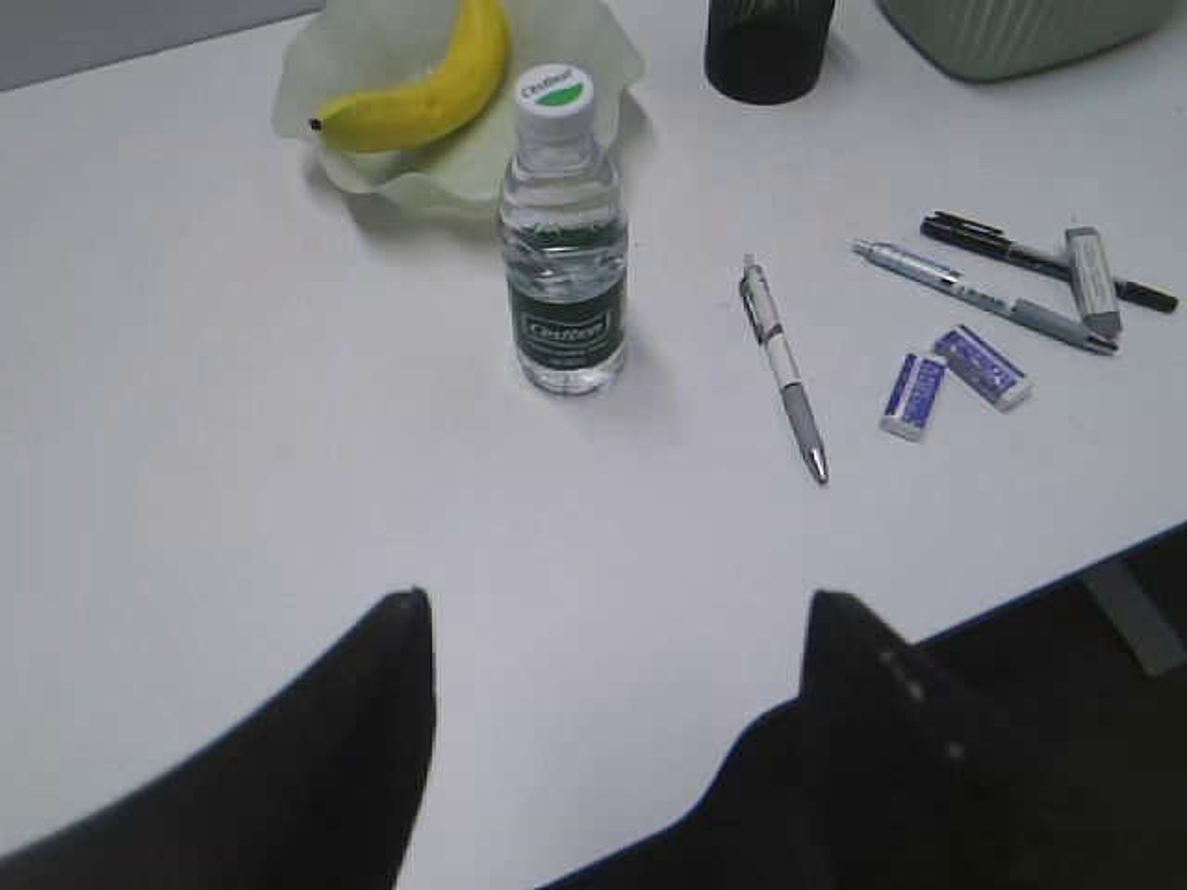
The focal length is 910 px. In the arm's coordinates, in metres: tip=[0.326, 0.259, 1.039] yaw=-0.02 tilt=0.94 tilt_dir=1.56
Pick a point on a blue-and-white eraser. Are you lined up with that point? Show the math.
Blue-and-white eraser: at (995, 379)
Going straight down, the gripper lands at: (606, 887)
Error right in the image ≈ 0.195 m
Error up in the image ≈ 0.230 m
Image right, in the arm's axes = (cos(yaw), sin(yaw)) = (cos(-0.02), sin(-0.02)) = (1.000, -0.020)
Image up, in the arm's axes = (-sin(yaw), cos(yaw)) = (0.020, 1.000)
Move = error right × image right + error up × image up = 0.195 × (1.000, -0.020) + 0.230 × (0.020, 1.000) = (0.200, 0.226) m
Target = tip + move = (0.326, 0.259) + (0.200, 0.226) = (0.526, 0.485) m
Distance to move = √(0.200² + 0.226²) = 0.302 m
Lined up (within 0.02 m)? 0.302 ≥ 0.02, so no
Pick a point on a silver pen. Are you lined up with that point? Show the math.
Silver pen: at (755, 295)
Going straight down, the gripper lands at: (606, 887)
Error right in the image ≈ 0.081 m
Error up in the image ≈ 0.291 m
Image right, in the arm's axes = (cos(yaw), sin(yaw)) = (cos(-0.02), sin(-0.02)) = (1.000, -0.020)
Image up, in the arm's axes = (-sin(yaw), cos(yaw)) = (0.020, 1.000)
Move = error right × image right + error up × image up = 0.081 × (1.000, -0.020) + 0.291 × (0.020, 1.000) = (0.087, 0.289) m
Target = tip + move = (0.326, 0.259) + (0.087, 0.289) = (0.413, 0.548) m
Distance to move = √(0.087² + 0.289²) = 0.302 m
Lined up (within 0.02 m)? 0.302 ≥ 0.02, so no
